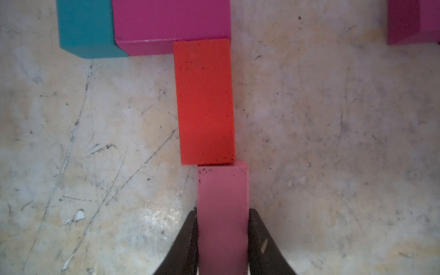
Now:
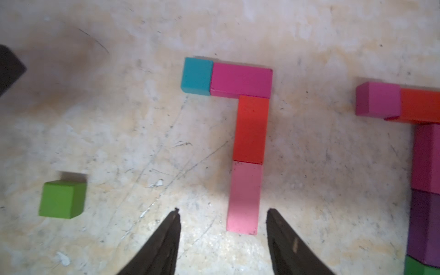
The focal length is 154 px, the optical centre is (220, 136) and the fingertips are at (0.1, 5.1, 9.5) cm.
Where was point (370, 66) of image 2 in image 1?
out of view
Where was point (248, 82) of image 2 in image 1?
[184, 15]
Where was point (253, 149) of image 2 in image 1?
[214, 137]
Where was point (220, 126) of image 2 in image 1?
[158, 106]
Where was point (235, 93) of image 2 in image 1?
[164, 40]
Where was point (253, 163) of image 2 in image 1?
[217, 163]
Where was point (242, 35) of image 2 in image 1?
out of view
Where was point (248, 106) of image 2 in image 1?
[191, 60]
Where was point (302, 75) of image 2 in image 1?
out of view
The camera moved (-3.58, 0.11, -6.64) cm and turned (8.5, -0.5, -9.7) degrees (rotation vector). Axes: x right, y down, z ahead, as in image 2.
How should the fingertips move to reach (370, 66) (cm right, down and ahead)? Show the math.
Same point in image 1: out of view, so can't triangulate
Depth by eye ≈ 16.7 cm
Right of the camera ≈ 16.3 cm
Down from the camera ≈ -7.0 cm
From the fingertips = (right, down, depth) - fingertips = (16.3, -7.0, 16.7) - (0.1, 5.1, 9.5) = (16.2, -12.1, 7.2) cm
Between the fingers? no
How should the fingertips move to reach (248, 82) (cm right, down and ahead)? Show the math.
Same point in image 1: (184, 15)
Lens distortion: small
With the camera's turn undone = (184, 15) rotated by (-8.5, 0.5, 9.7) degrees = (206, 45)
Parallax in x = 206 - 248 = -42 px
Pixels from centre = 206 - 220 = -14 px
Depth = (focal length × move right - pixels from centre × move ahead) / parallax = (154 × (-3.58) - (-14) × (-6.64)) / (-42) = (-551.32 - 92.96) / (-42) = -644.28 / (-42) = 15.3 cm
Right of the camera ≈ 2.7 cm
Down from the camera ≈ -4.9 cm
From the fingertips = (right, down, depth) - fingertips = (2.7, -4.9, 15.3) - (0.1, 5.1, 9.5) = (2.6, -10.0, 5.8) cm
Between the fingers? no
